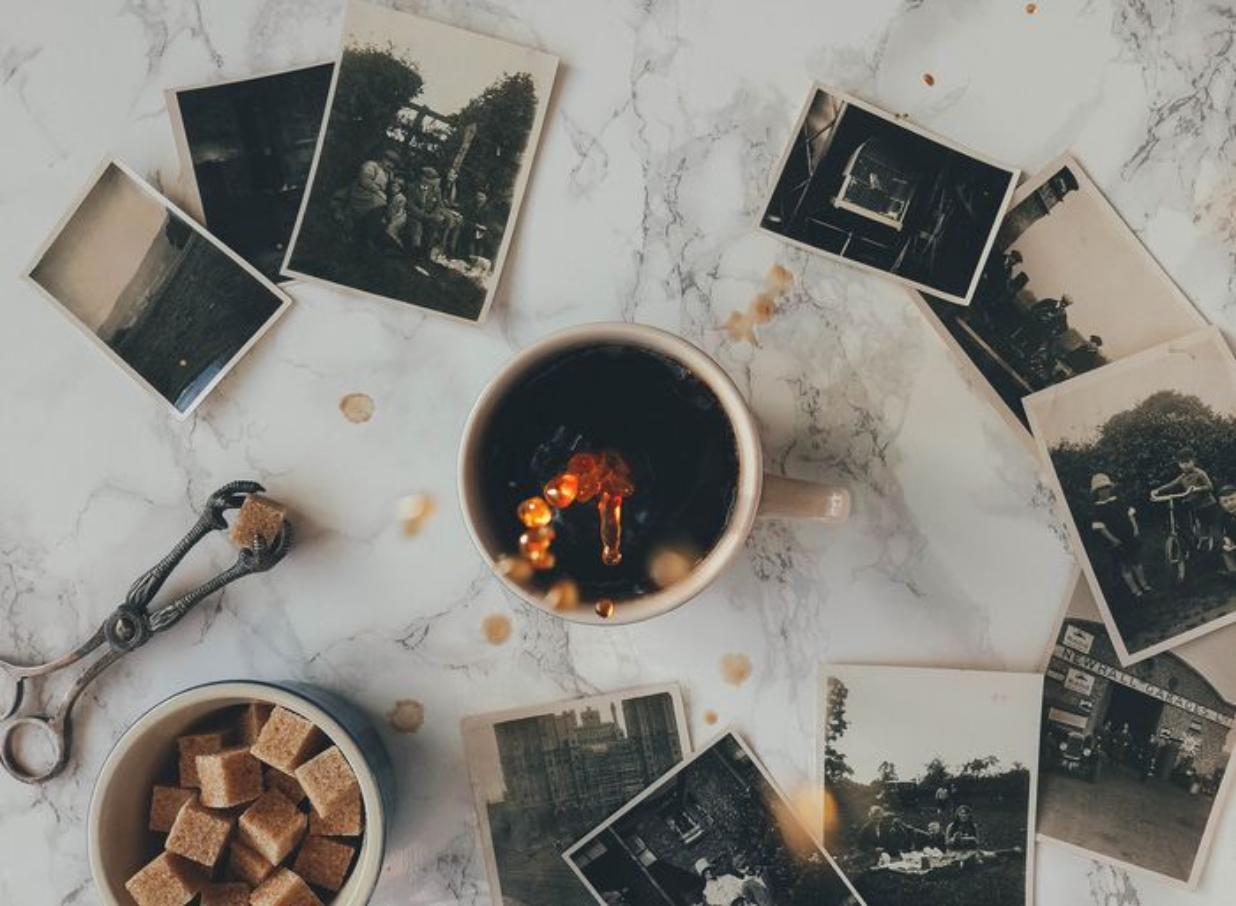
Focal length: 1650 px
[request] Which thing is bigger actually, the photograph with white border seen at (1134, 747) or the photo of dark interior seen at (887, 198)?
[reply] The photograph with white border
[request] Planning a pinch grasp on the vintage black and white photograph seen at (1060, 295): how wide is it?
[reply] 6.7 cm
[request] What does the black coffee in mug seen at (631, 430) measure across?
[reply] 7.6 cm
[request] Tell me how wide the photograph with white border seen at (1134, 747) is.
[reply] 6.1 cm
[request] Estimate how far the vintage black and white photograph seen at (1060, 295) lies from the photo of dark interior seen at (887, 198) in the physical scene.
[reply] 6.2 cm
